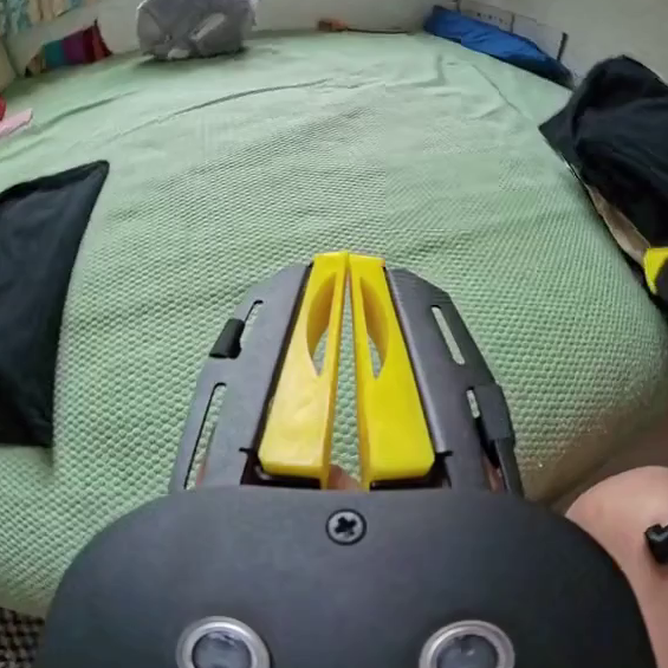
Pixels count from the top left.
Is there a green bed in this image? -> Yes
